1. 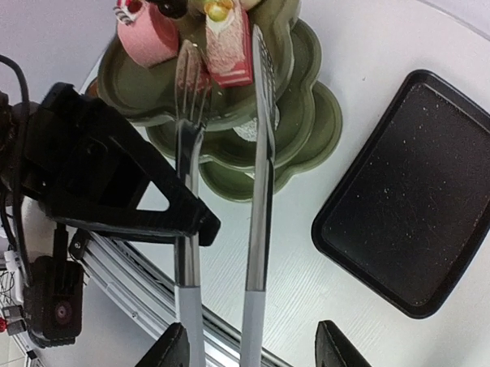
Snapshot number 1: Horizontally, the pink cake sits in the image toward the left.
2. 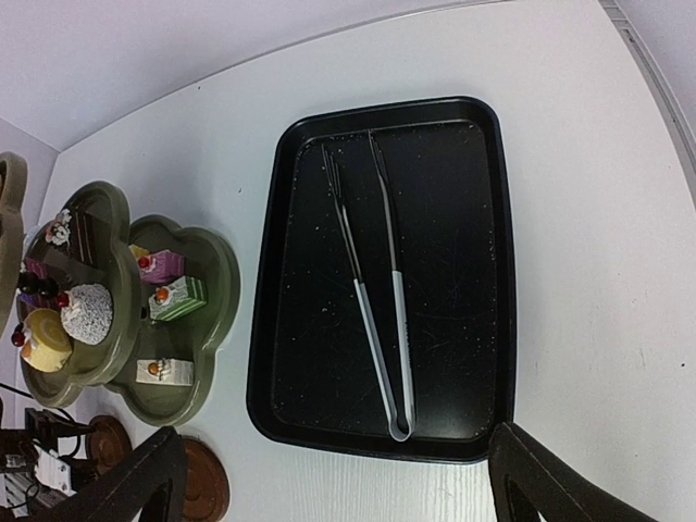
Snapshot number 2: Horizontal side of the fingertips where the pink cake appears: left
